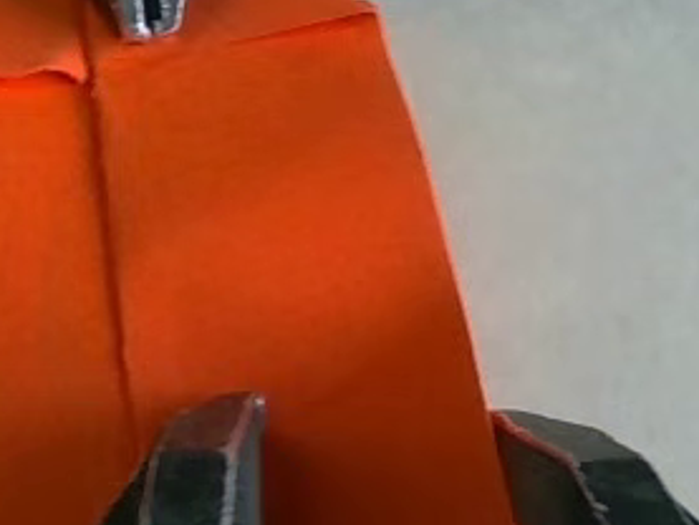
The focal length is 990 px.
From the lens, the spot at pixel x=235, y=220 is about 11.5cm away.
Looking through the camera, the spot at pixel x=339, y=364 is about 10.4cm away.
The range from the camera to the spot at pixel x=579, y=377 is 12.2cm.
The spot at pixel x=246, y=140 sits 12.0cm from the camera.
